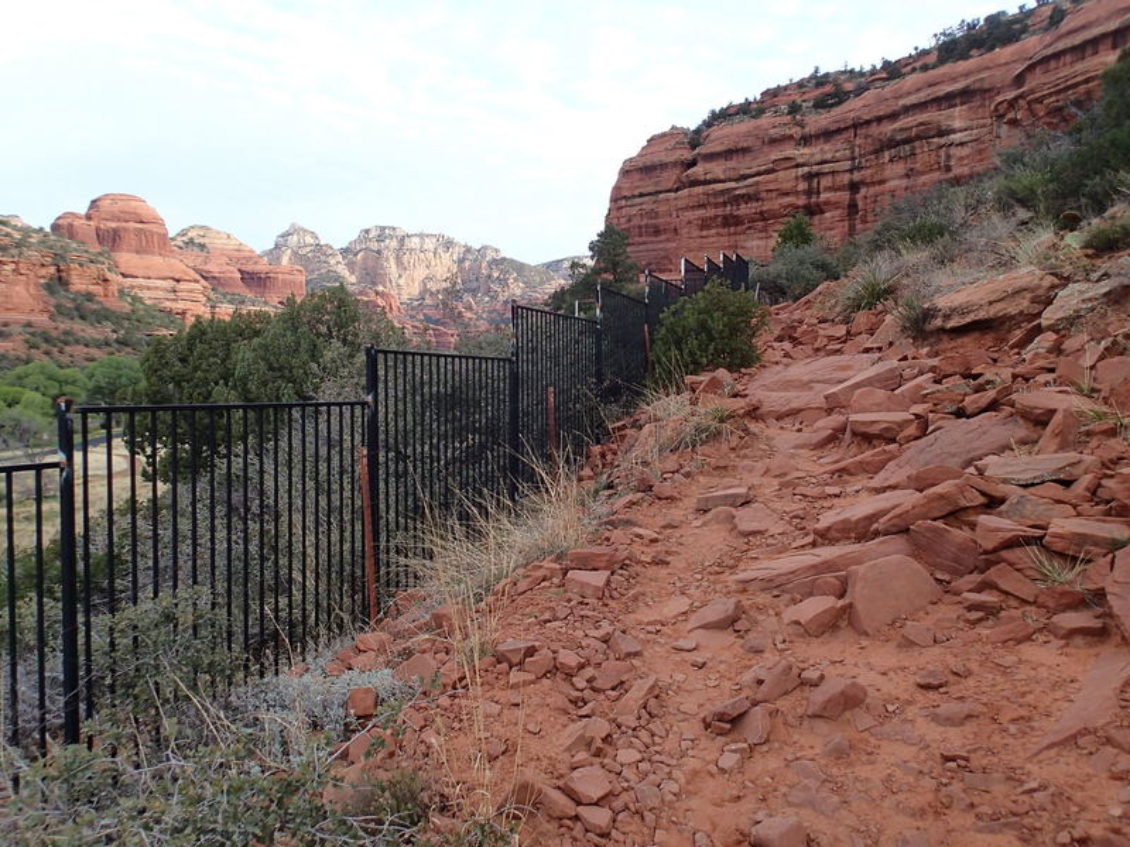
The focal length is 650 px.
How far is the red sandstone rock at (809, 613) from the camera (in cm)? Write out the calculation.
Edge pixels: (787, 627), (841, 600)
True span ≈ 29.7 cm
Apparent span = √((841 - 787)² + (627 - 600)²) = 60 px
Distance = focal length · true span / apparent span = 650 · 29.7 / 60 = 321.8 cm
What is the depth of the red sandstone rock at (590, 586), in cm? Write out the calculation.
Edge pixels: (564, 584), (607, 584)
True span ≈ 26.8 cm
Apparent span = 607 - 564 = 43 px
Distance = focal length · true span / apparent span = 650 · 26.8 / 43 = 405.1 cm
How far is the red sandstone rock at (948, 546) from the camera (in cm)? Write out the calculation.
Edge pixels: (907, 533), (979, 563)
True span ≈ 39.4 cm
Apparent span = √((979 - 907)² + (563 - 533)²) = 78 px
Distance = focal length · true span / apparent span = 650 · 39.4 / 78 = 328.3 cm
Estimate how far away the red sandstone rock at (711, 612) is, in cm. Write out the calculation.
Edge pixels: (690, 617), (740, 615)
True span ≈ 26.8 cm
Apparent span = √((740 - 690)² + (617 - 615)²) = 50 px
Distance = focal length · true span / apparent span = 650 · 26.8 / 50 = 348.4 cm
